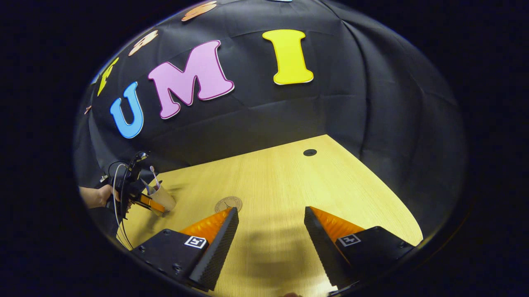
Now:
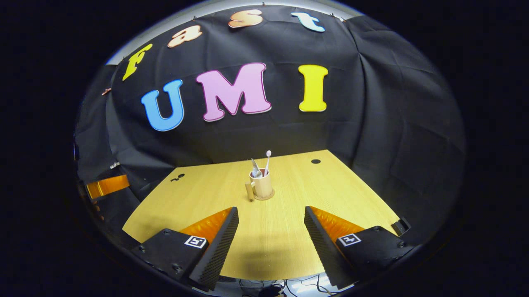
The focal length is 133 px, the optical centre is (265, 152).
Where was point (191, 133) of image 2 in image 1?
[157, 135]
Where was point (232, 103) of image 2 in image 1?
[186, 91]
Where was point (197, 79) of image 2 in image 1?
[149, 76]
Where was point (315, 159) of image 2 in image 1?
[309, 148]
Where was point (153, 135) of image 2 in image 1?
[128, 143]
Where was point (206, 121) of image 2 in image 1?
[164, 119]
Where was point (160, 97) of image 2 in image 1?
[123, 104]
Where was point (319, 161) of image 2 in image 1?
[314, 151]
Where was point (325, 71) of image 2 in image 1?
[302, 35]
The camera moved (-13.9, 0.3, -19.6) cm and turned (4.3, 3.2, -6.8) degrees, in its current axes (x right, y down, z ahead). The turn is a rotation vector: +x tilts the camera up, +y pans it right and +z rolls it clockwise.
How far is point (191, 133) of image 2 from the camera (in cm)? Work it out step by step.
Match in image 1: (157, 135)
Lens distortion: too large to triangulate
Depth ≈ 68.8 cm
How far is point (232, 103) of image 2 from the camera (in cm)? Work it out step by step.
Match in image 1: (186, 91)
Lens distortion: too large to triangulate
Depth ≈ 62.3 cm
